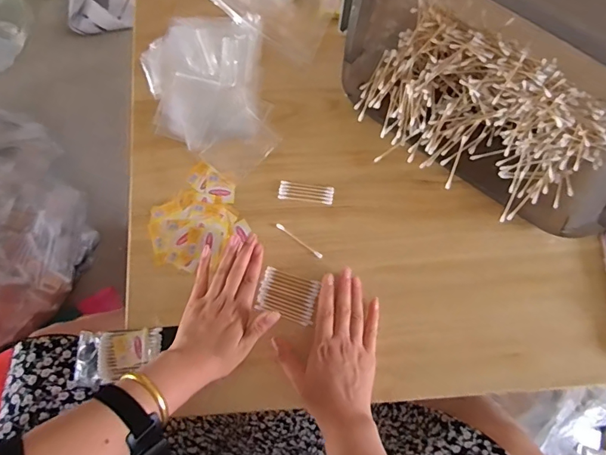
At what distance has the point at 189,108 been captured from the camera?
0.61 m

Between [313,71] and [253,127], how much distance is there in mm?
118

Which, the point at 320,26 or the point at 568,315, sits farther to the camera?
the point at 320,26

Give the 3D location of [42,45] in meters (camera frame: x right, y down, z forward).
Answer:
(-0.746, -0.521, 1.253)

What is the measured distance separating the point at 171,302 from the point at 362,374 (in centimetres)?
25.5

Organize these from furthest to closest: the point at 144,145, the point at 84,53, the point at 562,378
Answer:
the point at 84,53 > the point at 144,145 > the point at 562,378

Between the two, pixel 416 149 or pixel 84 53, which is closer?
pixel 416 149

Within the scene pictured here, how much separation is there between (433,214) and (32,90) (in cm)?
122.2

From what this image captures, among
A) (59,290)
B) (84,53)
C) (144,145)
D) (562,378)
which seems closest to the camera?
(562,378)

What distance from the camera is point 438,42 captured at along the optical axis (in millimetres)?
578

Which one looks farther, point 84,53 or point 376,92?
point 84,53

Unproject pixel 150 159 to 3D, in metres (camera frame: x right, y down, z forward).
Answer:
(-0.210, -0.093, 0.599)

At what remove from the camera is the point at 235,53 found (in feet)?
1.99

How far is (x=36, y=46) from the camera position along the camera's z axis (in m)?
1.25

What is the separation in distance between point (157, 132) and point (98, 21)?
0.90m

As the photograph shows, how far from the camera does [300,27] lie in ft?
2.07

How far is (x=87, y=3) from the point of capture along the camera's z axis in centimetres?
126.5

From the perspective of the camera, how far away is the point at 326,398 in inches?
18.54

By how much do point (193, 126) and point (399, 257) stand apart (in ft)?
1.10

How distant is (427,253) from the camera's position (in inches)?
22.06

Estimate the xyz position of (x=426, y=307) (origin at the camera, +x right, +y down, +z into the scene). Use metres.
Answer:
(0.157, 0.102, 0.554)

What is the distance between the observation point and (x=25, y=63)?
4.075 feet

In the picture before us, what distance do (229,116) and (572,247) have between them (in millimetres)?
487
